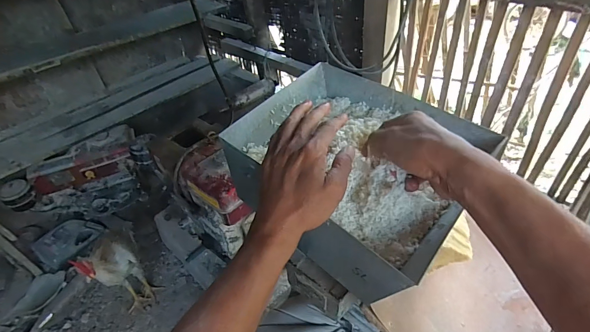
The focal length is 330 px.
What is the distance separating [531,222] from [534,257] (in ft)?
0.082

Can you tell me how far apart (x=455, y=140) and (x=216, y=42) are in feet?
6.014

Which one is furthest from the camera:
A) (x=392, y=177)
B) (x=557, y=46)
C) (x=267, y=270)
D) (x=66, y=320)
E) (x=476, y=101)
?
(x=66, y=320)

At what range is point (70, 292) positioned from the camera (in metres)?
1.464

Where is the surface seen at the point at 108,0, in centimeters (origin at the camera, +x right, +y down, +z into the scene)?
(-85.6, -75.9, 151.2)

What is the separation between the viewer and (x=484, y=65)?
98.2cm

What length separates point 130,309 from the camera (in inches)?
56.07

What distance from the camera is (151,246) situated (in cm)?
166.1

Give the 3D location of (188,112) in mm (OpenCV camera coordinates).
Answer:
(-641, -324, 1985)

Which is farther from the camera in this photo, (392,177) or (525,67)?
(525,67)

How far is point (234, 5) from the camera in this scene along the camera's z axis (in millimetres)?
1569

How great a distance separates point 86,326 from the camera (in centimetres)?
137.6

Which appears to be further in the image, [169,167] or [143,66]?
[143,66]

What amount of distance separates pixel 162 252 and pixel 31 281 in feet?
1.998

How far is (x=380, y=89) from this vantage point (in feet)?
1.553

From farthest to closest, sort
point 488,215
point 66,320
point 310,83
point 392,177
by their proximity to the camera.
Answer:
point 66,320 → point 310,83 → point 392,177 → point 488,215

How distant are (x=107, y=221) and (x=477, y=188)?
188.4cm

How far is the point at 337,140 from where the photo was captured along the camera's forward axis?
1.380 ft

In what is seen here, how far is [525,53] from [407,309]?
0.815 meters

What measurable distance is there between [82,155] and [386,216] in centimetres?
156.4

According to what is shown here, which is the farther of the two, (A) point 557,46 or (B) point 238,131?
(A) point 557,46

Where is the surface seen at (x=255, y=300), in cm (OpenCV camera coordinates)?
(-3.4, 11.7, 28.6)

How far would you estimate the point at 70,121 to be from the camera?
1486 mm
